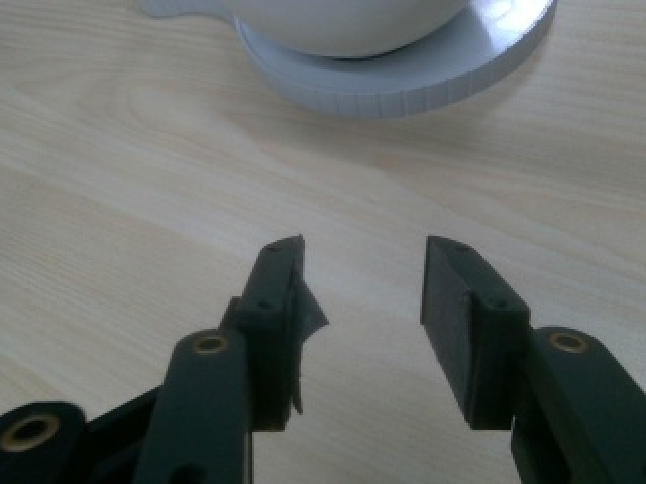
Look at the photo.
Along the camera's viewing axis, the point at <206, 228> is 201 mm out.
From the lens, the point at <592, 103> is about 185 mm away.
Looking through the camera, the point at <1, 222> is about 231 mm away.
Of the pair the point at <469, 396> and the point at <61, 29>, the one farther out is the point at <61, 29>.
